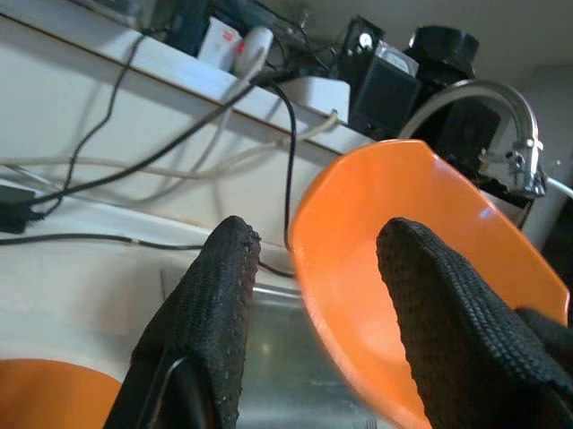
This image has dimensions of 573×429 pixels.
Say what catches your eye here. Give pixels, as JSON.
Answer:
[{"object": "orange bowl", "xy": [377, 294]}]

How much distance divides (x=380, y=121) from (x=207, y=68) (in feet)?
1.14

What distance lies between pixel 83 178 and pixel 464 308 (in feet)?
1.50

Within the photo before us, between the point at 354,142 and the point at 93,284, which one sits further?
the point at 354,142

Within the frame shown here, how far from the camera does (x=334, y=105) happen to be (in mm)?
474

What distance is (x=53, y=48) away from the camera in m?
0.39

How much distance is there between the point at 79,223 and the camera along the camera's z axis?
441mm

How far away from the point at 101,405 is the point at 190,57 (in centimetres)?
36.1

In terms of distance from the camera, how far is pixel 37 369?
0.653ft

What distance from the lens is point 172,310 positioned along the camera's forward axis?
65mm

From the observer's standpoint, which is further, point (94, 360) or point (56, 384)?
point (94, 360)

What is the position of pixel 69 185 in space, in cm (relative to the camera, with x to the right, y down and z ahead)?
(-25.3, -3.3, 41.8)

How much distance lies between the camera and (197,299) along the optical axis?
66 mm

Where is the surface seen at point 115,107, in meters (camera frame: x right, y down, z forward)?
(-0.204, -0.127, 0.426)

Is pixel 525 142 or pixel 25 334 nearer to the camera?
pixel 25 334

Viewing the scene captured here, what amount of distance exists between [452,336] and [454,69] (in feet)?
2.54

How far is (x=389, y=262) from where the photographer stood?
0.315 feet

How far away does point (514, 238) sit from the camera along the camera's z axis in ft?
0.89
